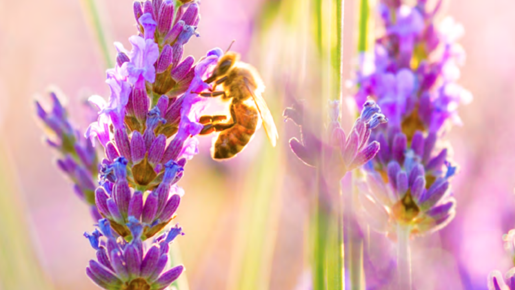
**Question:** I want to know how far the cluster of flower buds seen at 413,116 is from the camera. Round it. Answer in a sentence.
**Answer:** The depth is 0.16 m.

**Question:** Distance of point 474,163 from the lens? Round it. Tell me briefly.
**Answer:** Maybe 0.21 m.

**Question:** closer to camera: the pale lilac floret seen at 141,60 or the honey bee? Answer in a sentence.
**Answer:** The pale lilac floret is in front.

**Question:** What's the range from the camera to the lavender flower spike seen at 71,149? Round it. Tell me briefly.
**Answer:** 0.15 m.

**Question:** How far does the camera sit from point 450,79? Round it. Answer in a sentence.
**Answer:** Its depth is about 0.16 m.

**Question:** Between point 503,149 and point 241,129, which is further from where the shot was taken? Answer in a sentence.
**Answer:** Point 503,149 is more distant.

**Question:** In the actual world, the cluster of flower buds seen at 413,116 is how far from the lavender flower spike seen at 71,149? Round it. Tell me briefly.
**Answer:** Around 0.05 m.

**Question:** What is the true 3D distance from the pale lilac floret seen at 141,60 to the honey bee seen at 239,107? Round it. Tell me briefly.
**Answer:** Around 0.04 m, point to point.

